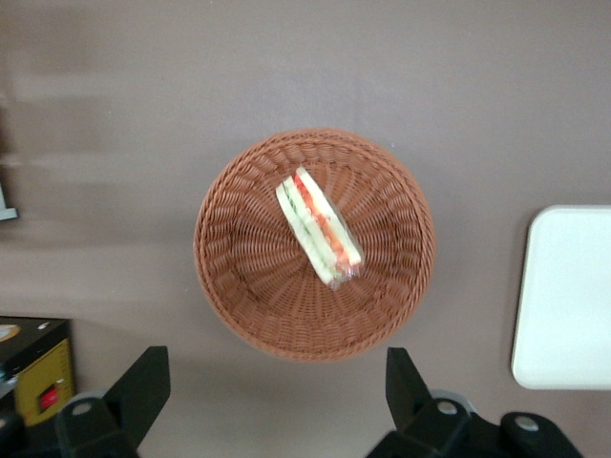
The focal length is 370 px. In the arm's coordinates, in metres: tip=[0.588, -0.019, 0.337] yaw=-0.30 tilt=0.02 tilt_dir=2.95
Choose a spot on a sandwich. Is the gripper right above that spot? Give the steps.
Sandwich: at (317, 227)
Where the gripper would land: (299, 245)
Offset right in the image ≈ 0.020 m
Offset up in the image ≈ 0.019 m
Image right, in the arm's axes = (cos(yaw), sin(yaw)) = (cos(-0.30), sin(-0.30)) = (0.955, -0.296)
Image up, in the arm's axes = (-sin(yaw), cos(yaw)) = (0.296, 0.955)
Move = offset right × image right + offset up × image up = 0.020 × (0.955, -0.296) + 0.019 × (0.296, 0.955) = (0.025, 0.012) m
Target = tip + move = (0.588, -0.019) + (0.025, 0.012) = (0.613, -0.007) m
Length of the move = √(0.025² + 0.012²) = 0.028 m
Lined up (within 0.02 m)? 0.028 ≥ 0.02, so no
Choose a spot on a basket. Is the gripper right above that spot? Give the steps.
Basket: at (230, 276)
Where the gripper would land: (299, 245)
Offset right in the image ≈ -0.095 m
Offset up in the image ≈ -0.058 m
Image right, in the arm's axes = (cos(yaw), sin(yaw)) = (cos(-0.30), sin(-0.30)) = (0.955, -0.296)
Image up, in the arm's axes = (-sin(yaw), cos(yaw)) = (0.296, 0.955)
Move = offset right × image right + offset up × image up = -0.095 × (0.955, -0.296) + (-0.058) × (0.296, 0.955) = (-0.108, -0.027) m
Target = tip + move = (0.588, -0.019) + (-0.108, -0.027) = (0.480, -0.046) m
Length of the move = √((-0.108)² + (-0.027)²) = 0.111 m
Lined up (within 0.02 m)? 0.111 ≥ 0.02, so no
